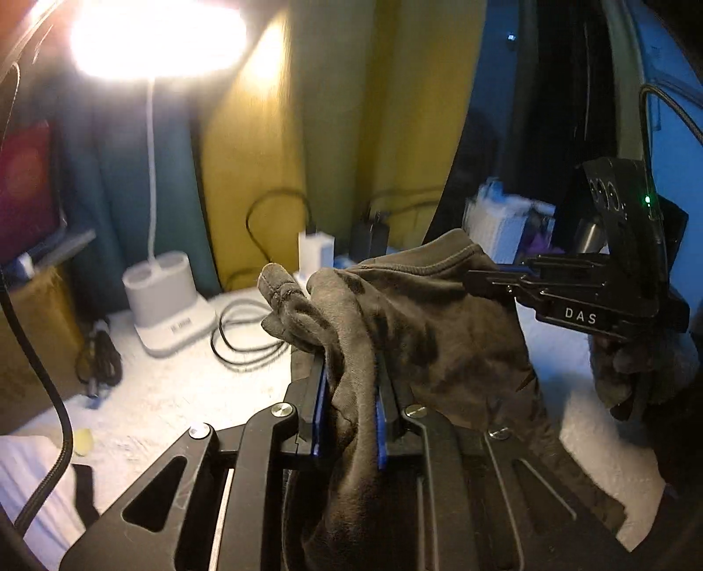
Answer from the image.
how far between the point at column 557, row 352 and the point at column 550, row 388
Measure in mm. Number only.
83
What depth would a depth sensor at the camera report for the point at column 338, row 94 (mm)? Number only.
262
what depth is the point at column 557, row 352 at
Measure in mm. Number only.
290
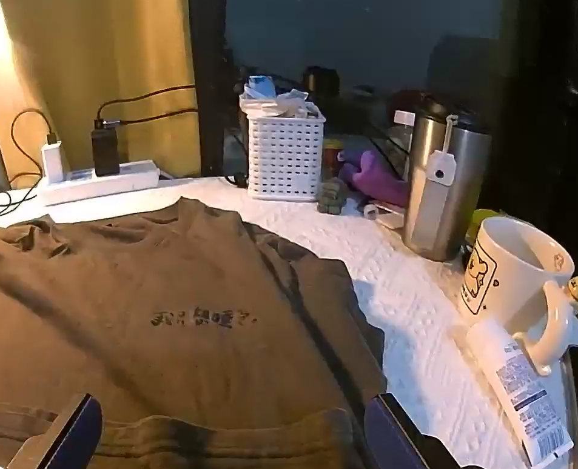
how far between the point at column 119, row 338 and the point at column 142, row 63
Measure in mm. Number only.
403
What depth would a depth sensor at the camera report for the point at column 119, row 338 (mm)? Number only.
245
what depth is the point at column 142, row 63 at
Measure in mm. Number only.
468
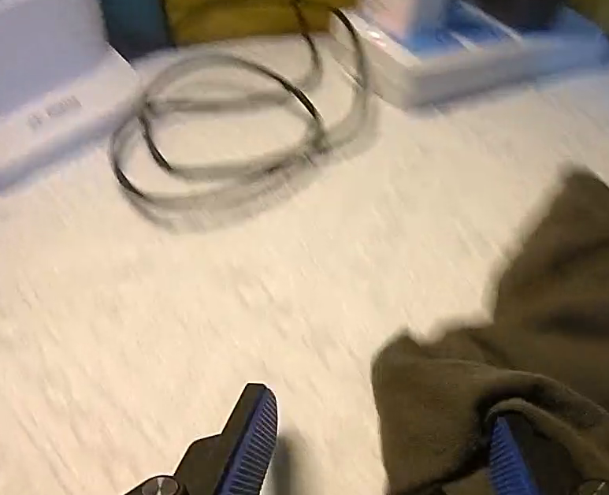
how far between the point at column 486, row 20 and the point at column 313, row 341
Measure in mm. Number only.
220
What depth would a depth sensor at the camera report for the point at column 586, row 221 (mm)? Number only.
156
what depth is the point at column 486, row 20 at
Measure in mm. Number only.
251
